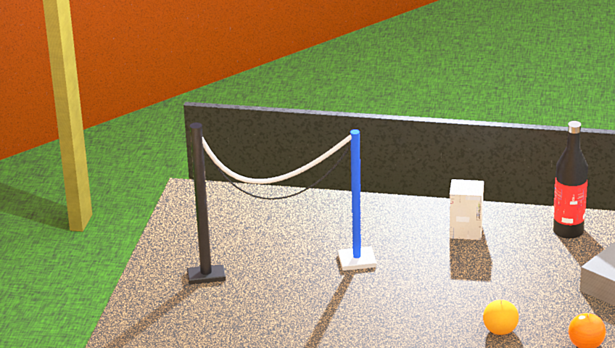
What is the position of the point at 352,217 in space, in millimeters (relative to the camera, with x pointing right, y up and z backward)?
(108, -103, -4070)

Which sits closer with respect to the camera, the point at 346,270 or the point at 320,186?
the point at 346,270

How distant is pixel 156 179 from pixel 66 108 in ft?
2.099

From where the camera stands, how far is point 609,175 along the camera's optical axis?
4502mm

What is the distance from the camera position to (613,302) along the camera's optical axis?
12.952ft

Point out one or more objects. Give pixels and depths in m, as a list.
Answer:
- bottle (571, 187): 4.127 m

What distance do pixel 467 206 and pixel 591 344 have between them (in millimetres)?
543

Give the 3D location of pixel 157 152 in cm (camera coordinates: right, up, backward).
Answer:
(-55.6, 7.9, -634.5)

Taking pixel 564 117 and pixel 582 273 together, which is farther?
pixel 564 117

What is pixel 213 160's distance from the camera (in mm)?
3939

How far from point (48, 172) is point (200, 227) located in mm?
2338

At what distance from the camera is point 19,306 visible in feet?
18.091

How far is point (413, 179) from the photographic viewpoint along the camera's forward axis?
4.620m

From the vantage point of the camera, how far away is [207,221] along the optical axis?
13.165 feet

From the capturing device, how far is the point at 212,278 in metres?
4.074

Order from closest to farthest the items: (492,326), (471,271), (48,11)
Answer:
(492,326)
(471,271)
(48,11)

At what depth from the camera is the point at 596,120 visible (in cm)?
645.9

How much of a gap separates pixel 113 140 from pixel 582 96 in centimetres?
181.2
